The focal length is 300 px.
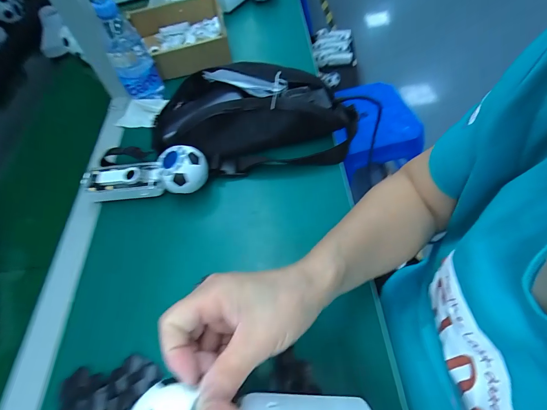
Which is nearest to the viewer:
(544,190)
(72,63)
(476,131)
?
(544,190)

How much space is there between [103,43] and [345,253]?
0.50m

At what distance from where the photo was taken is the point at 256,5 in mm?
749

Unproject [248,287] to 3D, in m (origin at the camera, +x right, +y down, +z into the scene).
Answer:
(-0.017, 0.055, 0.201)

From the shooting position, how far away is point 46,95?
0.81m

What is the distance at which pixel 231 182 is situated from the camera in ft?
1.40

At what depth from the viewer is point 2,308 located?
15.09 inches

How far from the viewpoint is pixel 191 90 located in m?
0.42

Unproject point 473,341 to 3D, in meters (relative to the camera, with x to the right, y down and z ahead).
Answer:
(0.144, 0.098, 0.221)

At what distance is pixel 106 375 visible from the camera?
0.30m

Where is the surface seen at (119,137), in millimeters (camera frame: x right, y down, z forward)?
(-270, -118, 517)

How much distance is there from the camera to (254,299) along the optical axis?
19.8 cm

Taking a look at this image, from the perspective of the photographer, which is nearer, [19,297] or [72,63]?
[19,297]

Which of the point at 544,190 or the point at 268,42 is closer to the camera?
the point at 544,190

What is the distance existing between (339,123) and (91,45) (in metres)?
0.42

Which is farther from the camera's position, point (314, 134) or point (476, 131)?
point (314, 134)

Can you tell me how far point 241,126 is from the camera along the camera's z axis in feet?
1.35

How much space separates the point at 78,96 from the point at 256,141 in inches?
26.70

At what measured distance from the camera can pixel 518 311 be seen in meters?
0.20

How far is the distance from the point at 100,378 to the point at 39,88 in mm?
834

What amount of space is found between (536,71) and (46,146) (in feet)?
3.56

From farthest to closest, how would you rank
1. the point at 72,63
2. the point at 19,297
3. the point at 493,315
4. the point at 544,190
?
the point at 72,63 > the point at 19,297 > the point at 493,315 > the point at 544,190

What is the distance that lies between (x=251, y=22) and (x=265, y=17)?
0.06 m
